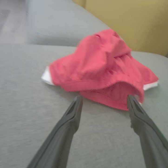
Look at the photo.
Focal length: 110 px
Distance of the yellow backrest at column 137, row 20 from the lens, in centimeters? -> Roughly 68.1 cm.
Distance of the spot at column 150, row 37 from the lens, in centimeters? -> Roughly 64.0 cm.
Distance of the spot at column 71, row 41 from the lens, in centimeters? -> Roughly 58.4 cm.
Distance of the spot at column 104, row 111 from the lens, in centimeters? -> Roughly 19.9 cm.
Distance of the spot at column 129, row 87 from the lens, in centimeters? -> Roughly 19.1 cm.
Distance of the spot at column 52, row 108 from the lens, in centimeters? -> Roughly 19.2 cm.
